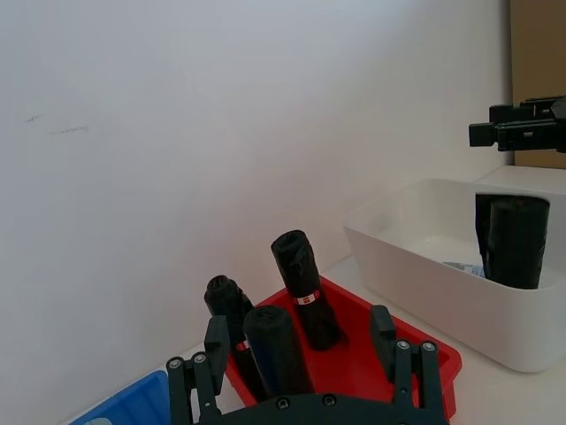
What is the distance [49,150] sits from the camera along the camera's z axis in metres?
0.41

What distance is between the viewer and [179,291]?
1.692 ft

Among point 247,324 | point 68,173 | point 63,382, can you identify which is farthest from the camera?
point 63,382

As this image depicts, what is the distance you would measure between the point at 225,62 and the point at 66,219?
29.5cm

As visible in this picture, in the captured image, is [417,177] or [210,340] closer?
[210,340]

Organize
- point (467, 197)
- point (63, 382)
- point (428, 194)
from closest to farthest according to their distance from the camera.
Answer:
point (63, 382) < point (467, 197) < point (428, 194)

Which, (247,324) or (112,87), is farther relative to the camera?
(112,87)

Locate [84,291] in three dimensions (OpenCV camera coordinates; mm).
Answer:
(-262, 109, 452)

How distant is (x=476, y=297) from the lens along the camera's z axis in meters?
0.34

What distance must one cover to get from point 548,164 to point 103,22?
2.890ft

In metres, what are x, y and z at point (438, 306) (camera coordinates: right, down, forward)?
(0.179, 0.116, 0.405)

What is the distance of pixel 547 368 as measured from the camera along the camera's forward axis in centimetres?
34.1

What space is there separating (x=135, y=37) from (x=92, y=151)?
0.15 meters

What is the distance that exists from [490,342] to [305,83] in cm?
43.1

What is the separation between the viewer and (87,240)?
1.456 feet

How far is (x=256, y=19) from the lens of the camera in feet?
1.65

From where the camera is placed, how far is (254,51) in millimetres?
509

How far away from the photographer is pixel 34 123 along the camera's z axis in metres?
0.40

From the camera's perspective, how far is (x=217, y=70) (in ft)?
1.60

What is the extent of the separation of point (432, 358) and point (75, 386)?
1.640 feet

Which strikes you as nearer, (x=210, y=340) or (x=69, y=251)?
(x=210, y=340)

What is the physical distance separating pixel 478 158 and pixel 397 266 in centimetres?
50.9

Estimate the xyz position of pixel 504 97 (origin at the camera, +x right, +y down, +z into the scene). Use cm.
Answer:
(51.4, -25.7, 80.8)
